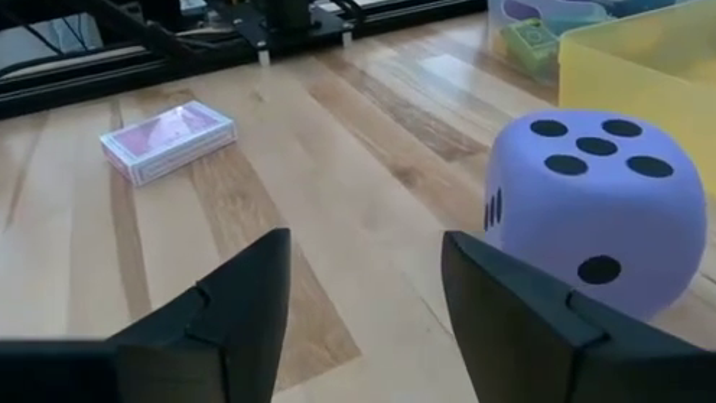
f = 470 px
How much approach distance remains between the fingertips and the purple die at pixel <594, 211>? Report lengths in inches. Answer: About 2.9 in
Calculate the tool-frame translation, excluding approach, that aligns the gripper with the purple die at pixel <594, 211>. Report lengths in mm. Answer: Right by 97 mm, then down by 27 mm
